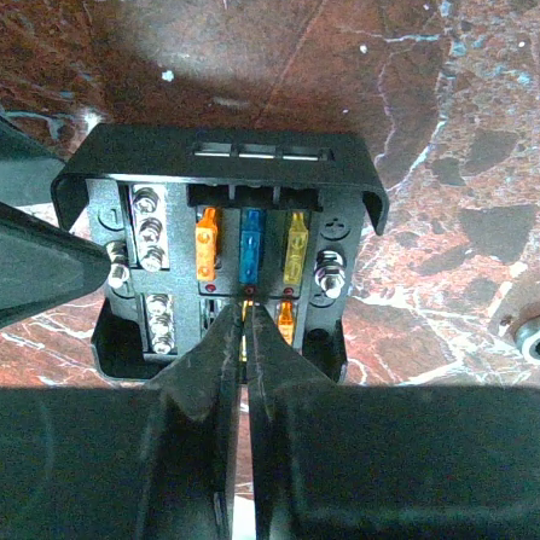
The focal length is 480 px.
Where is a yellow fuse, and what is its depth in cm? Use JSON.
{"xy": [298, 234], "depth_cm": 12.9}
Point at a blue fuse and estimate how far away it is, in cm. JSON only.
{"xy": [253, 219], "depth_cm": 13.1}
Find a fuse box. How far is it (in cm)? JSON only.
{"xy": [210, 219], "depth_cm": 13.0}
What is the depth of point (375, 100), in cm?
13.6
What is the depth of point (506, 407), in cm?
3.4
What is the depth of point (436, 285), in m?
0.179
